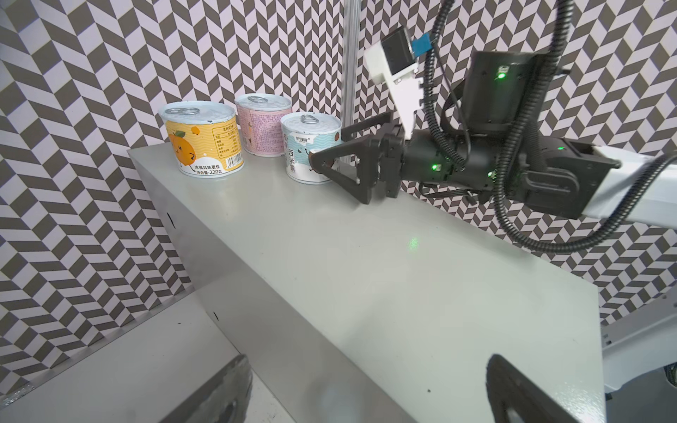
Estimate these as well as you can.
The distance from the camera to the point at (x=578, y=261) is 63.6 centimeters.
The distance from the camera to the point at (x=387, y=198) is 30.2 centimeters.
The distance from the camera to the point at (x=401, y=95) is 22.8 centimeters.
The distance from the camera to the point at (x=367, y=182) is 26.6 centimeters.
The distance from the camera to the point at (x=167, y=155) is 32.3 centimeters.
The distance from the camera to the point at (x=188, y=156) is 27.4 centimeters.
